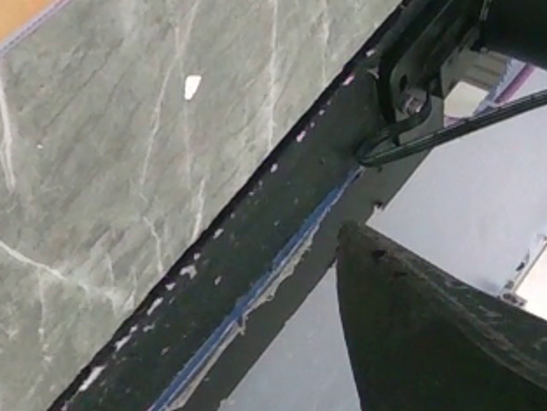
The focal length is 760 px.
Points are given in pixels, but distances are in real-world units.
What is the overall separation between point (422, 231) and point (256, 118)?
0.261 meters

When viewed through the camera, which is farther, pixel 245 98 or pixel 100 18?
pixel 245 98

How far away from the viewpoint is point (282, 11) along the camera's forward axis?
0.999ft

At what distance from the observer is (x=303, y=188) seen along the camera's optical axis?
386 mm

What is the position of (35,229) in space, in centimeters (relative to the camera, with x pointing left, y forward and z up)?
(8.1, 25.0, -0.9)

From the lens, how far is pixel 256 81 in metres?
0.313

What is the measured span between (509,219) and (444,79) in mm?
339

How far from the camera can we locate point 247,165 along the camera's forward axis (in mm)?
338

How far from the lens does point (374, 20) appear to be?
0.367m

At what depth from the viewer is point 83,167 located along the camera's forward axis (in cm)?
25.5

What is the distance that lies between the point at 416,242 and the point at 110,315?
0.303 metres

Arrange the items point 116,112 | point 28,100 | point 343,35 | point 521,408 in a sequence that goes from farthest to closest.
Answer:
point 343,35, point 116,112, point 28,100, point 521,408

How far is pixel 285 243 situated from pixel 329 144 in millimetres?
56

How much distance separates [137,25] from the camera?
0.799ft

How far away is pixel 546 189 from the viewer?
77.7 cm

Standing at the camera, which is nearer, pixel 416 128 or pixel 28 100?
pixel 28 100

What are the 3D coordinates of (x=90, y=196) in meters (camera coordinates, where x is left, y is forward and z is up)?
(0.066, 0.265, 0.003)

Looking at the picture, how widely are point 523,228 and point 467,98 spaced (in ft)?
1.195

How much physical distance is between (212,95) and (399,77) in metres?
0.134

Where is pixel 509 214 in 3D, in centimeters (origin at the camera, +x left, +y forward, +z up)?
(-20.8, 72.4, -0.6)

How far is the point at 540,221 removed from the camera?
0.822 meters

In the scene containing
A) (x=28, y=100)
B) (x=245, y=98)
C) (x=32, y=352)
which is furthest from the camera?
(x=245, y=98)

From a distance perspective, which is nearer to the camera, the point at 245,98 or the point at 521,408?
the point at 521,408
